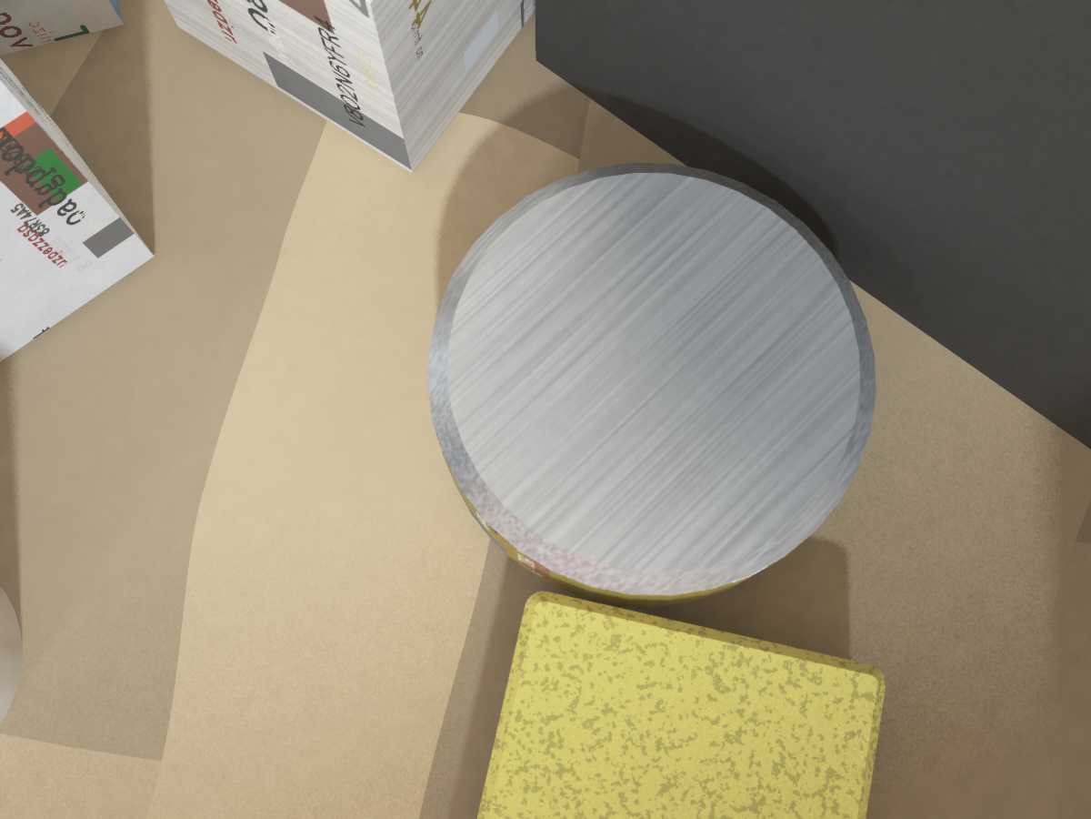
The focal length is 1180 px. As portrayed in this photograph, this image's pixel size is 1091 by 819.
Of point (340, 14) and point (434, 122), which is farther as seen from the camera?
point (434, 122)

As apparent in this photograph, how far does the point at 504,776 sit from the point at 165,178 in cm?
15.2

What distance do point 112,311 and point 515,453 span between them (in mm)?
104

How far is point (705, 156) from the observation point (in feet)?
0.846

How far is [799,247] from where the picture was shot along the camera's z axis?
0.225m

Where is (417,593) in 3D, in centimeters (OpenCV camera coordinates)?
(-2.6, 3.8, 24.4)

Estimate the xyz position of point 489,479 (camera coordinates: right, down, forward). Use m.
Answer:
(-0.010, 0.013, 0.215)

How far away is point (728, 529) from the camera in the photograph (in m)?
0.213

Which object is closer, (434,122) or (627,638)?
(627,638)

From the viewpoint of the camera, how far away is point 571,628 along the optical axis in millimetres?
217

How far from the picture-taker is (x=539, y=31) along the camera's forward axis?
0.261m

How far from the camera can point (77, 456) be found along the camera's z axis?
25.1 cm

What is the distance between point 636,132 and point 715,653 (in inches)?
4.76

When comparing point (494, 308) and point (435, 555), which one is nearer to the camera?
point (494, 308)

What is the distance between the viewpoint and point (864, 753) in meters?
0.212

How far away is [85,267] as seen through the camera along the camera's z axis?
24.7 centimetres

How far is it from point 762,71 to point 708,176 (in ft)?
0.077
